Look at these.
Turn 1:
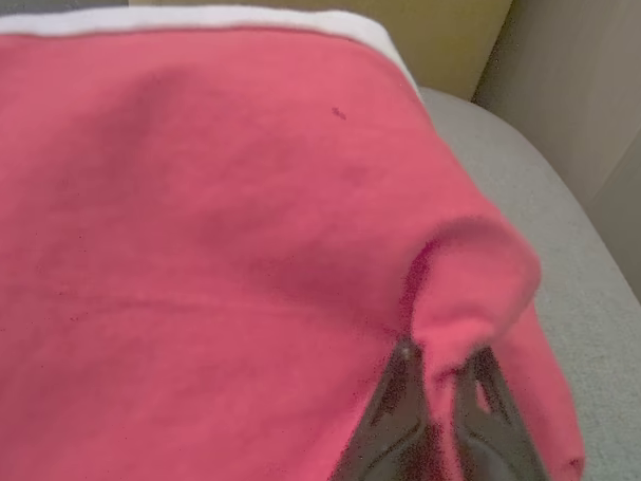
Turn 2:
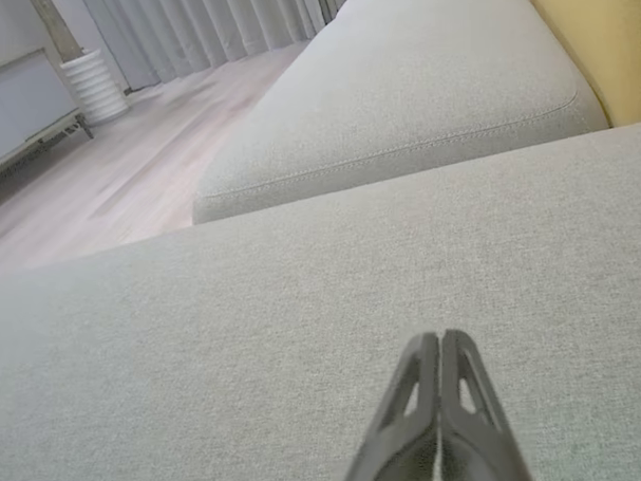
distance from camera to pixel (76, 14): 390 centimeters
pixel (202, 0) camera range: 386 centimeters
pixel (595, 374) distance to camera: 20 centimeters
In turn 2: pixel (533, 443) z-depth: 19 centimeters
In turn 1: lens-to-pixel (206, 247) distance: 13 centimeters
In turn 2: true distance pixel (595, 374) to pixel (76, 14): 432 centimeters
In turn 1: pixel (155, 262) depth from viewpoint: 13 centimeters
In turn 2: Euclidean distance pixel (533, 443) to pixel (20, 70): 323 centimeters
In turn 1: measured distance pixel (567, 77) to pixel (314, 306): 37 centimeters
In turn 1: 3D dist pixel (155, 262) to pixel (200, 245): 1 centimeter
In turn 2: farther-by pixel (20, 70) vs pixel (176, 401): 261 centimeters
